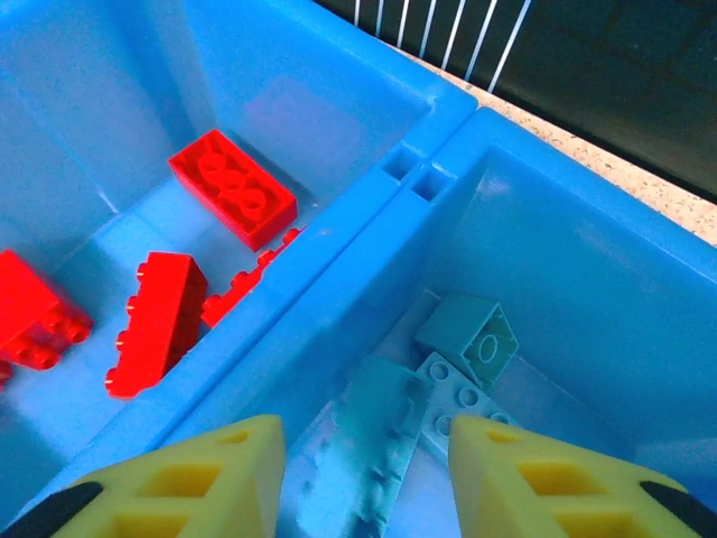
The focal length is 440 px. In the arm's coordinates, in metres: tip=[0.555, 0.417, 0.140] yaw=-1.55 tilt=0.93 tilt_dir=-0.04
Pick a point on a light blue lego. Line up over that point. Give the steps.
Light blue lego: at (352, 493)
Spot straight below the gripper: (350, 461)
Gap right in the picture ≈ 0.001 m
Gap up in the picture ≈ -0.011 m
Picture right, in the arm's axes = (cos(yaw), sin(yaw)) = (cos(-1.55), sin(-1.55)) = (0.021, -1.000)
Picture up, in the arm's axes = (-sin(yaw), cos(yaw)) = (1.000, 0.021)
Move = gap right × picture right + gap up × picture up = 0.001 × (0.021, -1.000) + (-0.011) × (1.000, 0.021) = (-0.011, -0.001) m
New position = tip + move = (0.555, 0.417) + (-0.011, -0.001) = (0.544, 0.416) m
Distance to move = √((-0.011)² + (-0.001)²) = 0.011 m
Lined up before the move (within 0.02 m)? 0.011 < 0.02, so yes
